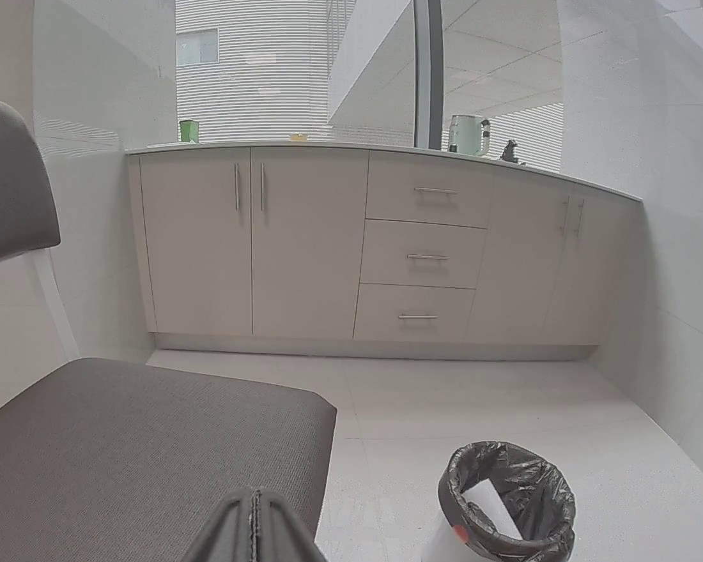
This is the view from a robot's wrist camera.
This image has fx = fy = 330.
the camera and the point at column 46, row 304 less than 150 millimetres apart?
No
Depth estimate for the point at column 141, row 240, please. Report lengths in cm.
98.3 centimetres
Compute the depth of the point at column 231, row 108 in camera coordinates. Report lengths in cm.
142.3 centimetres
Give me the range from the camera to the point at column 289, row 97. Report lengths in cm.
146.5 centimetres
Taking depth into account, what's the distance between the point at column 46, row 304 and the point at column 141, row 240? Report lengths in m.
0.768 metres
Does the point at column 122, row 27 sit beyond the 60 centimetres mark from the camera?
Yes
